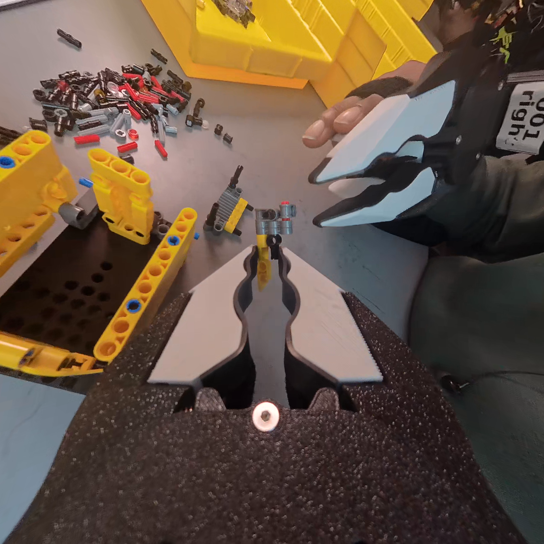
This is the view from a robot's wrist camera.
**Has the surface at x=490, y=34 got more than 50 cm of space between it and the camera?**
Yep.

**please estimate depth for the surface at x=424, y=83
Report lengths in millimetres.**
119 mm.

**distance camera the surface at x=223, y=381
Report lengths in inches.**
2.7 in.

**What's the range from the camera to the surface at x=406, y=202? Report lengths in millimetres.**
158 mm.

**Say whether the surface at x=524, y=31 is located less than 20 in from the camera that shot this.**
Nope.

